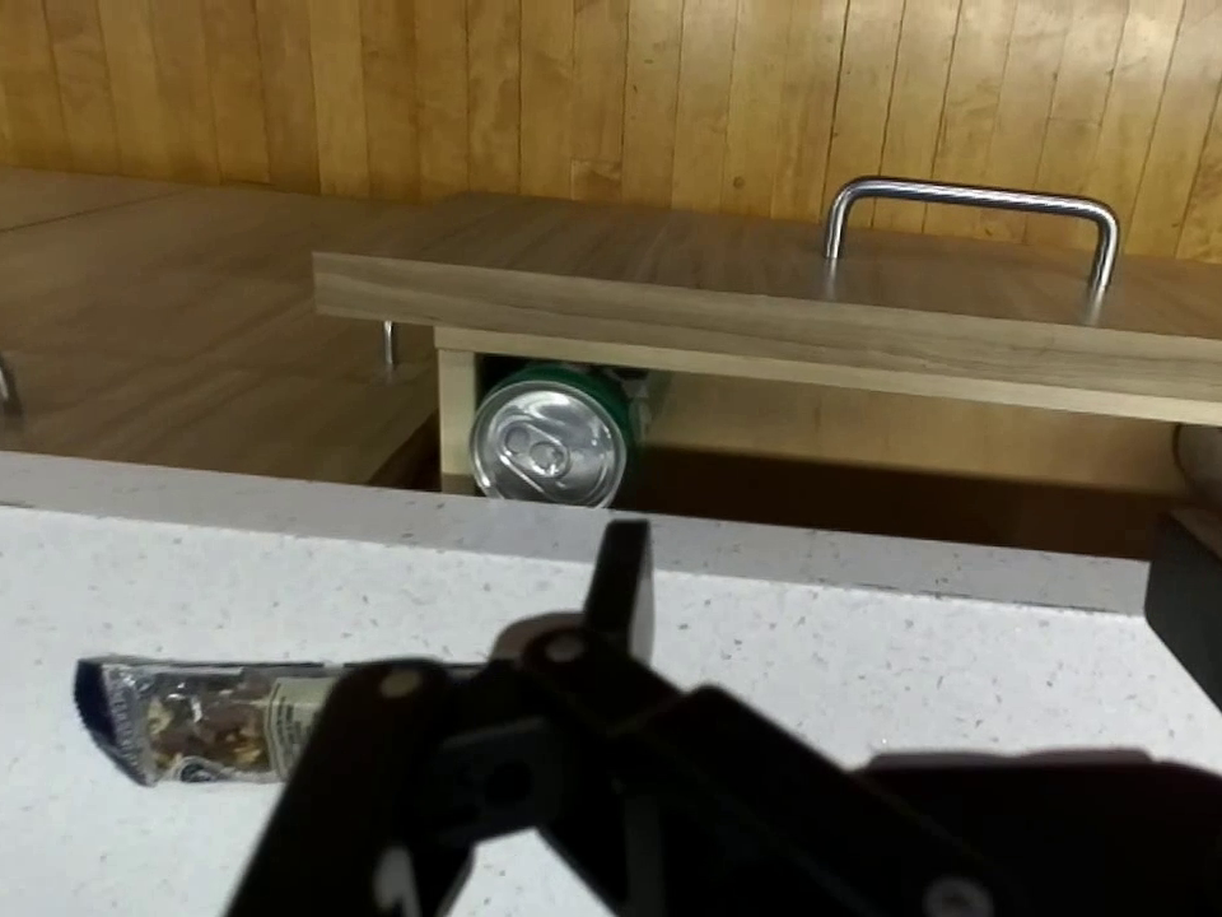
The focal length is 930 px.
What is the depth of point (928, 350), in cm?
29.1
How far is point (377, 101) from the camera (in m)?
1.033
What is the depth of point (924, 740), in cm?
28.6
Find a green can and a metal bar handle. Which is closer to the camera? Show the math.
Green can: at (561, 418), depth ≈ 30.7 cm
Metal bar handle: at (873, 186), depth ≈ 33.8 cm
Depths: 30.7 < 33.8
Answer: green can
